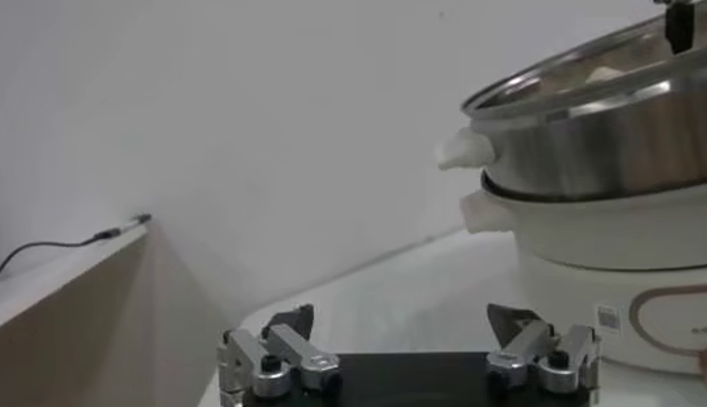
Estimate how far from the lens the spot at pixel (x=355, y=317) is.

About 57.7 centimetres.

The spot at pixel (x=661, y=316) and the spot at pixel (x=174, y=111): how much farther off is the second one?

About 41.8 centimetres.

What's the front-to-back distance from the spot at pixel (x=676, y=405) to the spot at pixel (x=376, y=54), relative to the camera?

About 38.2 centimetres.

At what distance from the camera does the spot at pixel (x=557, y=223) appear?

About 30.0 centimetres.

distance camera the spot at pixel (x=235, y=259)

About 74.5 centimetres.

